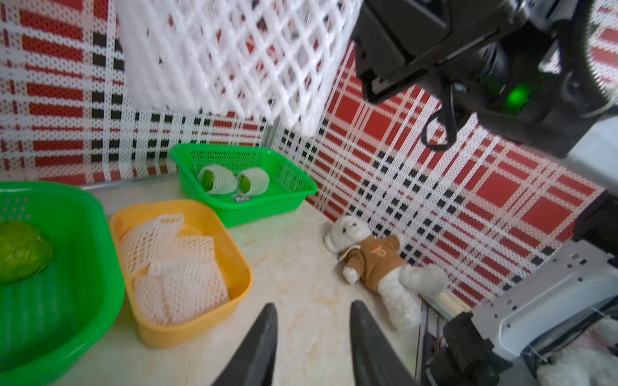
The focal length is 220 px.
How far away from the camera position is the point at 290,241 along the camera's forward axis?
0.587 metres

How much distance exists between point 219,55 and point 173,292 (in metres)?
0.358

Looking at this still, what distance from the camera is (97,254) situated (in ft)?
0.882

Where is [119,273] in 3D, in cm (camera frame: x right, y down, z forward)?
(-23.0, 9.2, 25.8)

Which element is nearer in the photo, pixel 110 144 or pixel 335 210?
pixel 110 144

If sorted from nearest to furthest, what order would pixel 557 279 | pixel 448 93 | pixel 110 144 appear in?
pixel 448 93, pixel 557 279, pixel 110 144

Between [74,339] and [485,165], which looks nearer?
[74,339]

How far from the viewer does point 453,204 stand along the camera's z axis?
0.633 m

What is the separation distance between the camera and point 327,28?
0.309ft

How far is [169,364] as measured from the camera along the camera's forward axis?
0.286m

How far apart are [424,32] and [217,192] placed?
0.558 meters

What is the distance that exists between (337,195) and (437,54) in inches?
26.85

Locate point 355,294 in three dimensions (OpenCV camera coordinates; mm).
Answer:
(106, 236, 528)

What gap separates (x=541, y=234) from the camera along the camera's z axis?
1.821ft

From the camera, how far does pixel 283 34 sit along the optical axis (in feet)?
0.286

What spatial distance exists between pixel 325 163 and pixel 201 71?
2.398 ft

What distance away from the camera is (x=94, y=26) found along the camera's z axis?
376mm
